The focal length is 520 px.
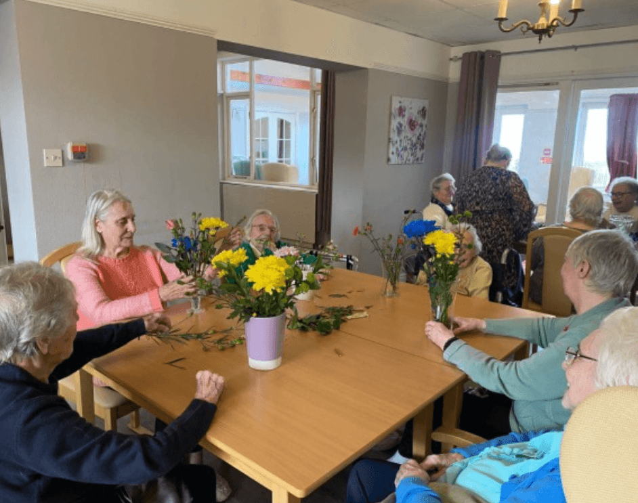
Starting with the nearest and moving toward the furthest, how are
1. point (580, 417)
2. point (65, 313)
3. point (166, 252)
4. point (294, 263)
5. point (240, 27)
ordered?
point (580, 417), point (65, 313), point (294, 263), point (166, 252), point (240, 27)

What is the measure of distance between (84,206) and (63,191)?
159 millimetres

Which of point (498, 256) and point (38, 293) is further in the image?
point (498, 256)

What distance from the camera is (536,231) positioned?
3.11 metres

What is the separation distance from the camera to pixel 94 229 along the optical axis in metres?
2.15

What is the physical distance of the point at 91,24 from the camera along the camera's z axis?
298cm

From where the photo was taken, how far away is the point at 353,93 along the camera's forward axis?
509 cm

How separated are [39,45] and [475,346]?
2708mm

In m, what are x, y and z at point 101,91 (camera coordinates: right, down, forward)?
(-1.30, -0.96, 3.08)

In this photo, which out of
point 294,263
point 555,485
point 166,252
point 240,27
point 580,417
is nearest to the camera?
point 580,417

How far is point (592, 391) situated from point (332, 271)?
188 centimetres

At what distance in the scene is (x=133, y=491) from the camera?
1.37 meters

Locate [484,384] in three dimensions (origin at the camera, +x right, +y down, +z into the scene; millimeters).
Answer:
(494, 398, 1538)

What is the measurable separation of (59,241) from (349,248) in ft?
9.90

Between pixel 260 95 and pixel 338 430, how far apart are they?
21.8 ft

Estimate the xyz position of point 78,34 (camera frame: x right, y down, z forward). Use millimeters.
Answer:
(-1370, -1233, 2932)

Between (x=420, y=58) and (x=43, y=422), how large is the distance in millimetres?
5343

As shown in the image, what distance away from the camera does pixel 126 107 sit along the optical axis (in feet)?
10.6

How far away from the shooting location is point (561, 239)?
3037 mm

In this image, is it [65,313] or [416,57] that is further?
[416,57]

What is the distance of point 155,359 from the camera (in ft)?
5.41

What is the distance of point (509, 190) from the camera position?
383cm

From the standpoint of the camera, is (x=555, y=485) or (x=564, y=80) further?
(x=564, y=80)
